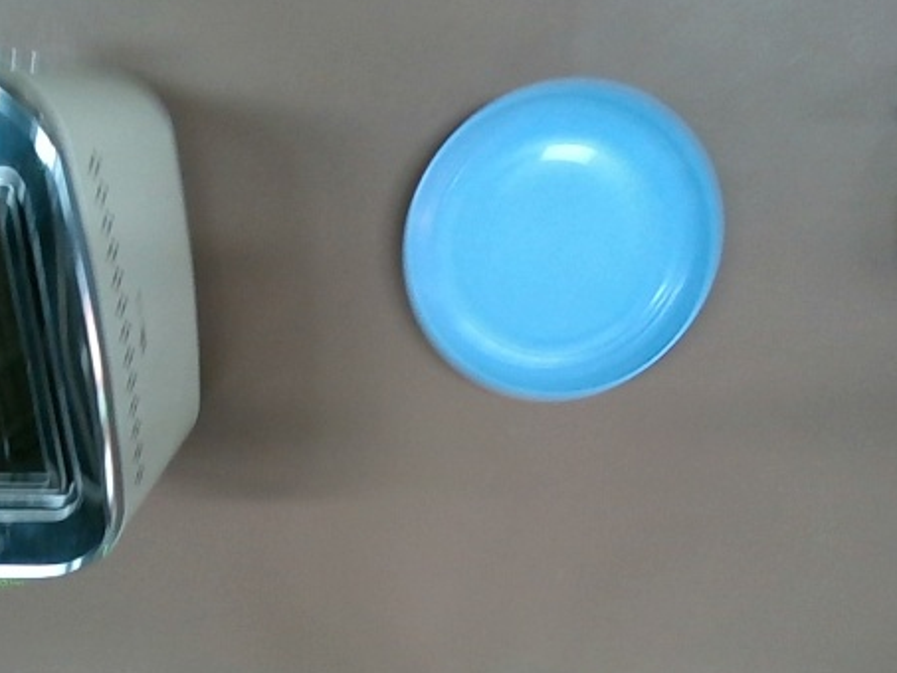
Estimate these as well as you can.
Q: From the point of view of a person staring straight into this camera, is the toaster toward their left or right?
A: right
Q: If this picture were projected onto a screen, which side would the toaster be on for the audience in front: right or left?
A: left
